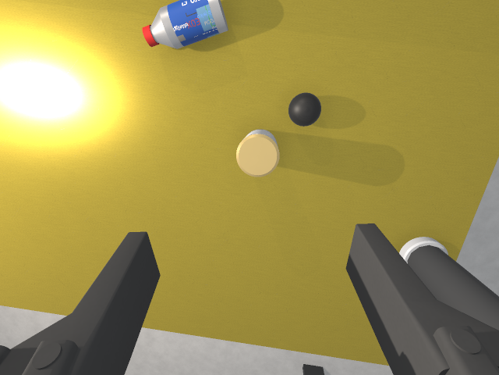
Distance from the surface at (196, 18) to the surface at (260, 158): 0.238 metres
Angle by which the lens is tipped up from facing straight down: 17 deg
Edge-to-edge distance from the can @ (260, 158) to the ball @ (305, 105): 0.042 metres
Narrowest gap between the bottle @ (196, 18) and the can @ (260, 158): 0.169 metres
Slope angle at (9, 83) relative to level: 0 deg
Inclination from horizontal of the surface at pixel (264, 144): 0 deg
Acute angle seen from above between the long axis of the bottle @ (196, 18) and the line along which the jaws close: 14 deg
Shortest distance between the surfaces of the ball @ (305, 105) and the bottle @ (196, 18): 0.155 metres
